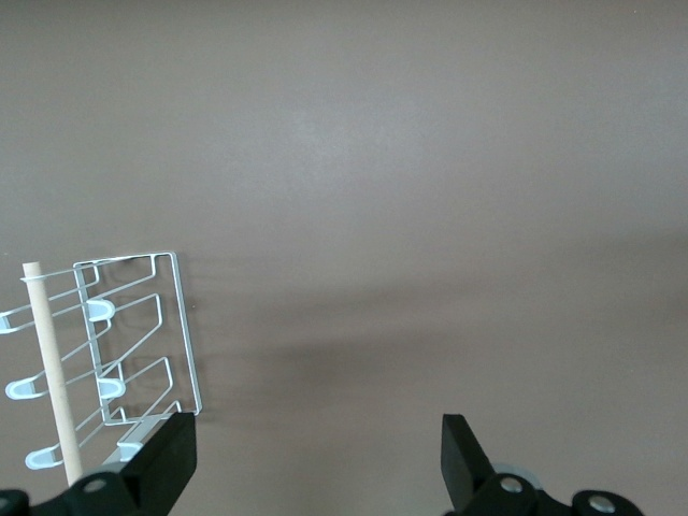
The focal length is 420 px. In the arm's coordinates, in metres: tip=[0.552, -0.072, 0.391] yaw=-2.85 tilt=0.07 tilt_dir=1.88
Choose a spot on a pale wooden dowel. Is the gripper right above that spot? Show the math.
Pale wooden dowel: pixel (32, 269)
Spot straight below the gripper: (339, 263)
Offset right in the picture ≈ -0.268 m
Offset up in the picture ≈ 0.029 m
Picture right, in the arm's axes = (cos(yaw), sin(yaw)) = (cos(-2.85), sin(-2.85)) = (-0.958, -0.287)
Picture up, in the arm's axes = (-sin(yaw), cos(yaw)) = (0.287, -0.958)
Move = offset right · picture right + offset up · picture up = -0.268 · (-0.958, -0.287) + 0.029 · (0.287, -0.958) = (0.265, 0.049) m
Target = tip + move = (0.552, -0.072) + (0.265, 0.049) = (0.817, -0.023) m
Distance to move = √(0.265² + 0.049²) = 0.269 m
Lined up (within 0.02 m)? 0.269 ≥ 0.02, so no
